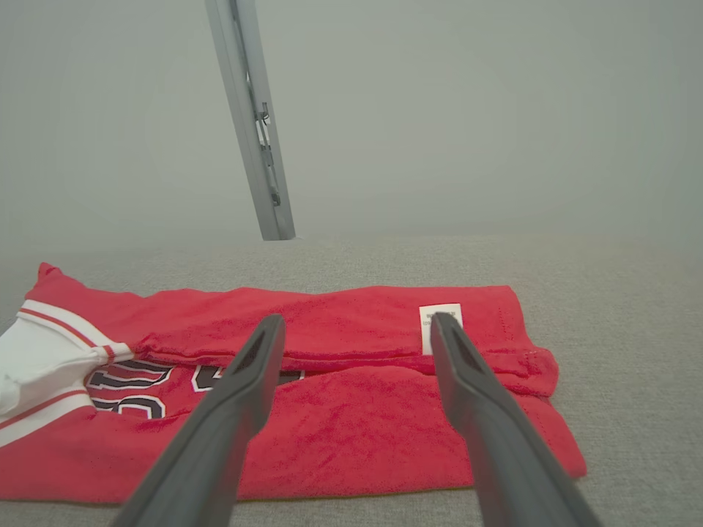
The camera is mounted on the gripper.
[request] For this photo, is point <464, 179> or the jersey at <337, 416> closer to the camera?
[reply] The jersey at <337, 416>.
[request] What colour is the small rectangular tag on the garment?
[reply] White.
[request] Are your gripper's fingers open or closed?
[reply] The gripper's fingers are open, with a gap between them.
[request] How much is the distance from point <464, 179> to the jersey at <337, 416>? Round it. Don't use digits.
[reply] Fifty-nine centimetres.
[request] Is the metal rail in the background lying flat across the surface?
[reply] No, it's upright and slightly tilted.
